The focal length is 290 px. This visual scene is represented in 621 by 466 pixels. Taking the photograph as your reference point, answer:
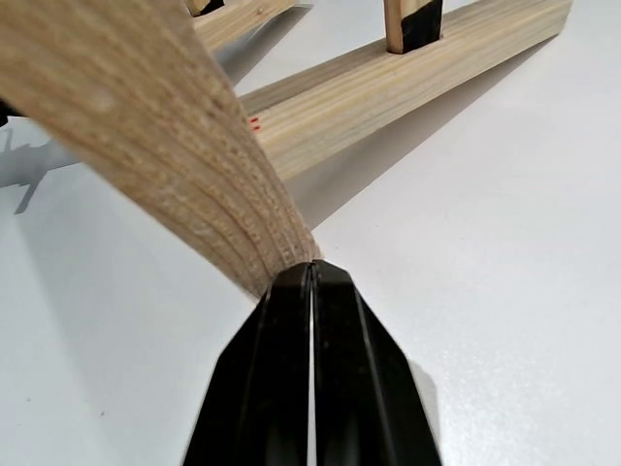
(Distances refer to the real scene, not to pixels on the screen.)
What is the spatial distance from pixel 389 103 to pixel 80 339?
21.0 cm

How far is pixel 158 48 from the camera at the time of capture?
57 millimetres

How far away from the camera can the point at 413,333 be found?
121 millimetres

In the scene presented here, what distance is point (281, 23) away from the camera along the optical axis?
297mm

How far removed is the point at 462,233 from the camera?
0.135 meters

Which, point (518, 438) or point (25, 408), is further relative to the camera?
point (25, 408)

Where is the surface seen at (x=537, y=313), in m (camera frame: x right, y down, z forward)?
(0.086, 0.024, 0.111)

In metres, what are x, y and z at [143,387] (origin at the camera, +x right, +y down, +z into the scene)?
(-0.079, 0.065, 0.139)

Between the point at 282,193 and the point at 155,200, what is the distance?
0.118ft

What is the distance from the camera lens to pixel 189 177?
0.229ft

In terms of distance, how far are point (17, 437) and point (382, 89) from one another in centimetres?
25.7

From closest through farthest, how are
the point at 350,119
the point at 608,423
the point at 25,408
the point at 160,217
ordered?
1. the point at 160,217
2. the point at 608,423
3. the point at 350,119
4. the point at 25,408

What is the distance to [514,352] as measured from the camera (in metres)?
0.107

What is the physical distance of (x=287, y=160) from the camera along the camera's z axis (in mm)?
123

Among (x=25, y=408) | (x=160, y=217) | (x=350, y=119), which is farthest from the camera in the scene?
(x=25, y=408)

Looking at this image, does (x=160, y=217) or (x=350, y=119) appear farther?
(x=350, y=119)

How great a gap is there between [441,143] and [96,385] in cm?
22.2

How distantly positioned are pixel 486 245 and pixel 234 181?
11.2 cm

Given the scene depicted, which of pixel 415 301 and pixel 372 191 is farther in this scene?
pixel 372 191

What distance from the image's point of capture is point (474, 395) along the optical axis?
10.5 centimetres

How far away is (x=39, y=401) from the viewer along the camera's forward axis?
0.159 meters

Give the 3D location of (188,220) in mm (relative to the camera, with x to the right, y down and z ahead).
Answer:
(-30, -7, 73)

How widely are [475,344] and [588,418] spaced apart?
38 mm
